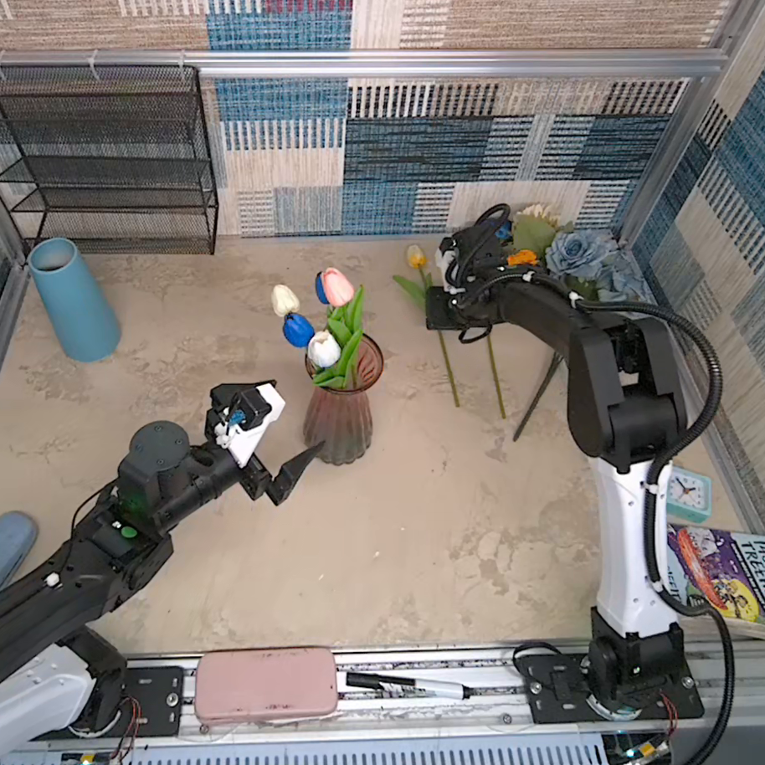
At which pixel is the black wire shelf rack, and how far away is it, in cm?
(119, 158), 113.2 cm
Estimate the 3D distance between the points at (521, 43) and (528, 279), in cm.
43.0
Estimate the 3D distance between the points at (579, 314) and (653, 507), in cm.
20.2
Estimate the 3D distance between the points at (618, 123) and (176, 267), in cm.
83.4
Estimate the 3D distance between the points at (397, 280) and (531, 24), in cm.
46.4
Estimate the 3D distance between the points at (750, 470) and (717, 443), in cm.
7.1
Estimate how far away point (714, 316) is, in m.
1.04
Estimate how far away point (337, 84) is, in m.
1.04
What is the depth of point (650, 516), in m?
0.62
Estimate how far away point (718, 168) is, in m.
1.02
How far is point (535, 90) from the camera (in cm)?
105.5
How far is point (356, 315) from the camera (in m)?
0.81
